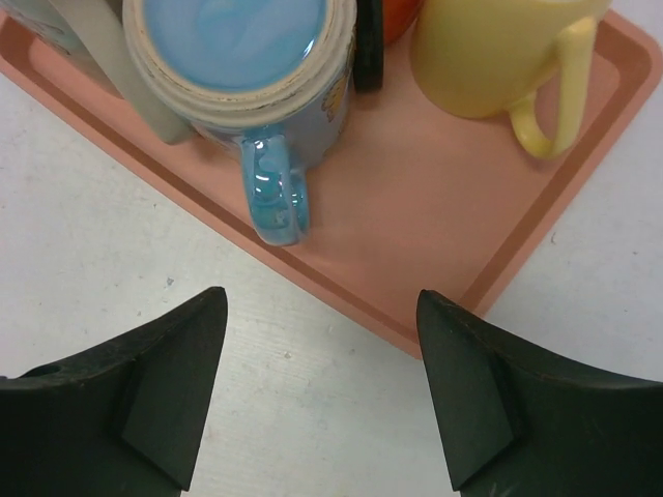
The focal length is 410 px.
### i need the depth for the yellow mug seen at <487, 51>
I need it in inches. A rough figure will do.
approx. 7 inches

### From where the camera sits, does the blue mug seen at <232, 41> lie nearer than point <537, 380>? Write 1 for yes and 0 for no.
0

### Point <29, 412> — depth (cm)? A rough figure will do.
approx. 5 centimeters

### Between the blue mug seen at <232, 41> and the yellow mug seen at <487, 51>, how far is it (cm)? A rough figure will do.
approx. 11 centimeters

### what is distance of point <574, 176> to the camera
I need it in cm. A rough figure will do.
approx. 23 centimeters

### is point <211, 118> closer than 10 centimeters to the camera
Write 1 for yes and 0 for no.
0

